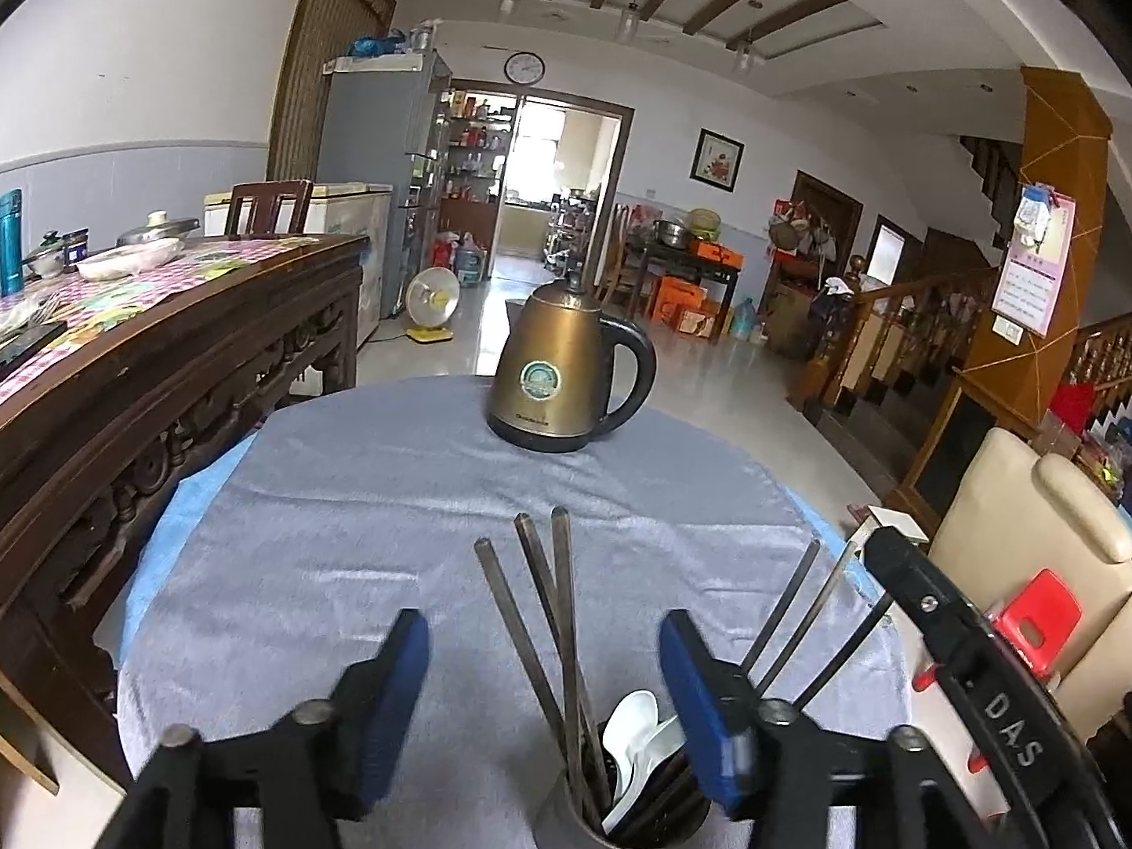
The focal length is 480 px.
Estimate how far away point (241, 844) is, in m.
0.20
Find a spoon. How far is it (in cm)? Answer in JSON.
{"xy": [665, 741], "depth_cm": 20.5}
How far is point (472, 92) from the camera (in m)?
3.22
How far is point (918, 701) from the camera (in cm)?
107.0
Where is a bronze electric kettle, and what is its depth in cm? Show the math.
Position in the image: (551, 383)
Opposite edges: (503, 438), (618, 316)
Span in the image = √((618 - 503)² + (438 - 316)²) = 168 px
Real span ≈ 22.1 cm
Depth = focal length × real span / span in the image = 480 × 22.1 / 168 = 63.1 cm
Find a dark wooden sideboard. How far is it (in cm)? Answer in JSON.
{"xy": [159, 397], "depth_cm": 35.9}
